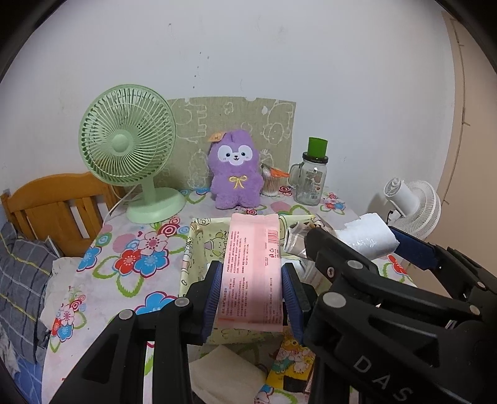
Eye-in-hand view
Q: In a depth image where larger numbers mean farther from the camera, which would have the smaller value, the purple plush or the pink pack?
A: the pink pack
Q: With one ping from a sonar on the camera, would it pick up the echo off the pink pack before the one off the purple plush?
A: yes
